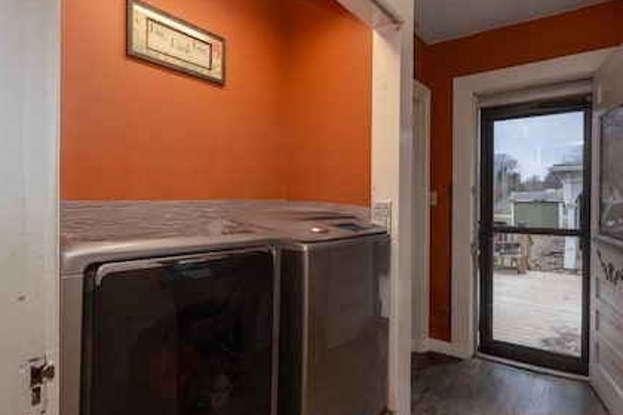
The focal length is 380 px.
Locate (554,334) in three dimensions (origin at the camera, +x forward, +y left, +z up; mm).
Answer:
(3054, -1956, -1020)

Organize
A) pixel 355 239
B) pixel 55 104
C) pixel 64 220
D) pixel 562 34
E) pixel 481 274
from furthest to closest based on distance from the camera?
1. pixel 481 274
2. pixel 562 34
3. pixel 355 239
4. pixel 64 220
5. pixel 55 104

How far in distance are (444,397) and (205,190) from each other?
195 centimetres

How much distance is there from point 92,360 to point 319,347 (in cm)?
85

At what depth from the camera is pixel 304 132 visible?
2368mm

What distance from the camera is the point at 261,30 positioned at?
228 centimetres

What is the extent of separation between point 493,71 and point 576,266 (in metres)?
1.60

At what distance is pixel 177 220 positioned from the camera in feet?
5.94

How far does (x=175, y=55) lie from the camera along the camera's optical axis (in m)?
1.77

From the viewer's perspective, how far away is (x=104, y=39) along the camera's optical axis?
153 cm

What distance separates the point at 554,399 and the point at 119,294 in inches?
105

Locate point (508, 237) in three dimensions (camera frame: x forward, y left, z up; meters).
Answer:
(3.13, -1.62, -0.25)

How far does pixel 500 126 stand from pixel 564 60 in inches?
25.4

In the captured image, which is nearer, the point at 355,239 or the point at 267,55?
the point at 355,239

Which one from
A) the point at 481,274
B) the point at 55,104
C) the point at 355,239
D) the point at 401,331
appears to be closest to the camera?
the point at 55,104

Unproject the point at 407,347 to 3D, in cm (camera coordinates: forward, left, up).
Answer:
(204, -51, -75)

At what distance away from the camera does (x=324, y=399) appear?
4.96 feet

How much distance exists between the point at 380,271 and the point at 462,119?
177 cm

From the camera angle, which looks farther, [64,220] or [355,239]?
[355,239]

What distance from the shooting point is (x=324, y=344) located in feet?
4.93

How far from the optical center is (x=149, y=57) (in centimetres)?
166

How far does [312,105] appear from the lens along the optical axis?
233 cm

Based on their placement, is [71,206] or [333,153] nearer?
[71,206]
